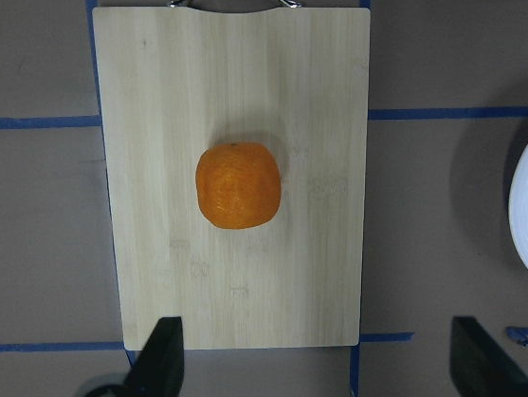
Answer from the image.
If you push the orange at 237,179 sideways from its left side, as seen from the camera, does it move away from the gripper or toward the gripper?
Toward the gripper.

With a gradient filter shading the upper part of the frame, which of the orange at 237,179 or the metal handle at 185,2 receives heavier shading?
The metal handle.

